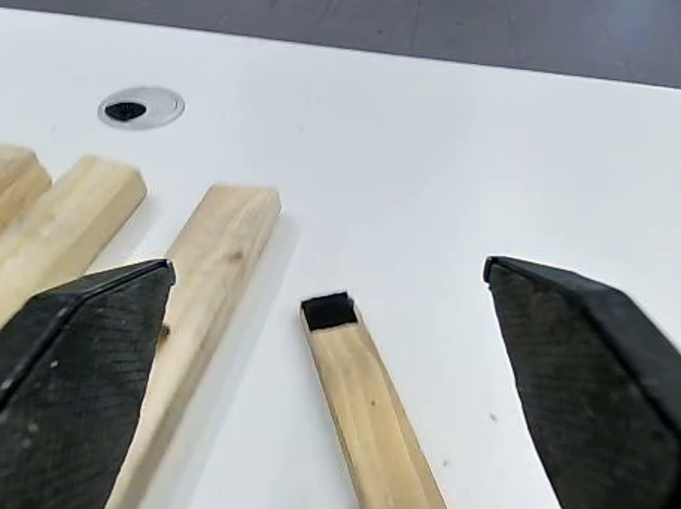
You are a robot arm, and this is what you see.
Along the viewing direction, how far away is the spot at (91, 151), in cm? 28.2 cm
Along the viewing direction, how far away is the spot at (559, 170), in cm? 29.5 cm
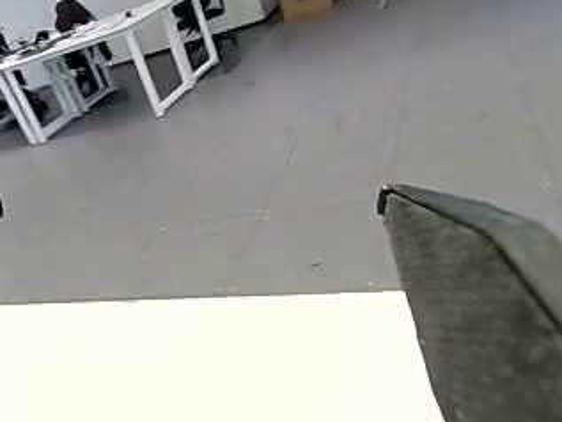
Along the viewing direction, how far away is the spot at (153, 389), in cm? 44.3 cm
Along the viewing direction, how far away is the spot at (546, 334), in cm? 6.5 cm
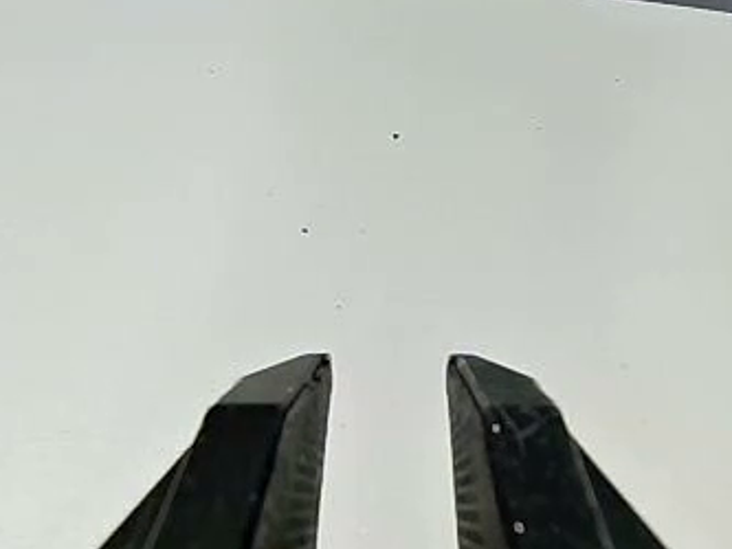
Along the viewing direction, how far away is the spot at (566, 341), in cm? 19.4 cm
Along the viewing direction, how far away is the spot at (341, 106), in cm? 29.3 cm
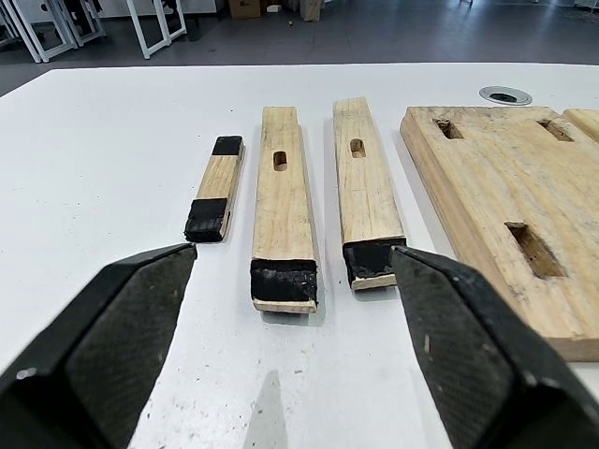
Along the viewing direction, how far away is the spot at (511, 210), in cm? 17.3 cm
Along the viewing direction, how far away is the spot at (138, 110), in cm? 35.2 cm
